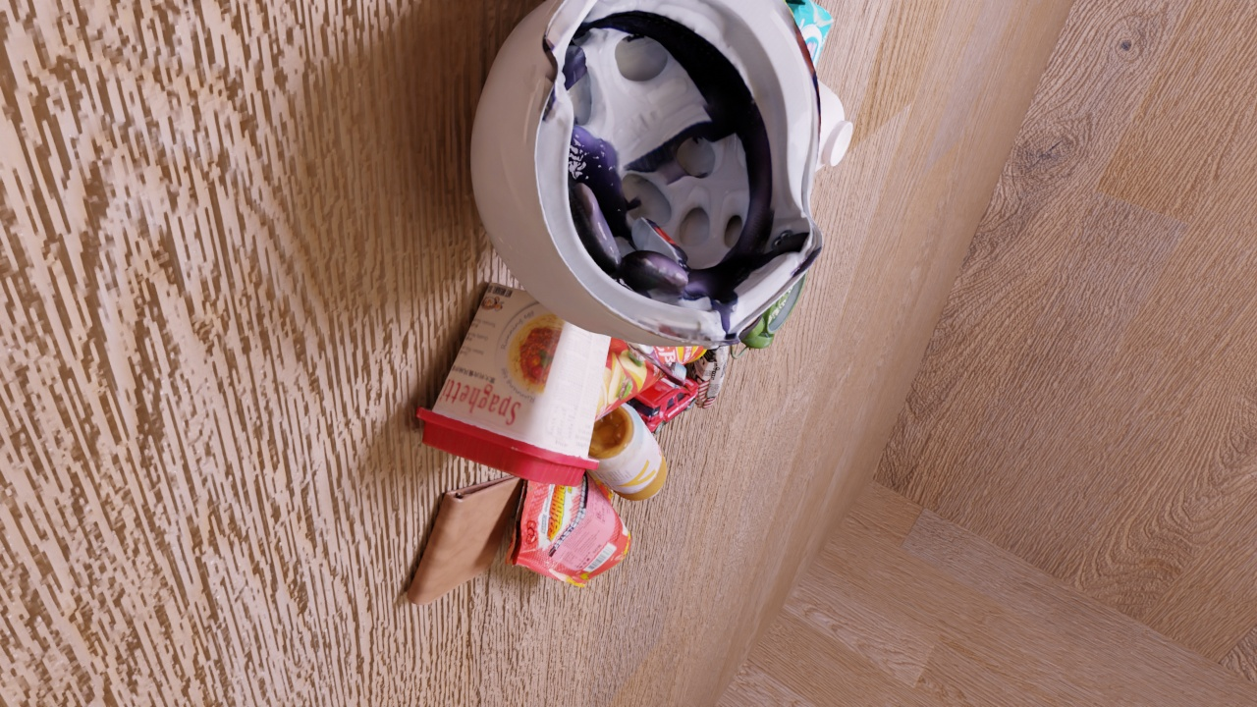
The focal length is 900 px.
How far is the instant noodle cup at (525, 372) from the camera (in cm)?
65.3
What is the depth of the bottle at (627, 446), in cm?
89.4
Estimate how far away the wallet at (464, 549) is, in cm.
77.9
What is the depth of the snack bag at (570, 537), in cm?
89.1
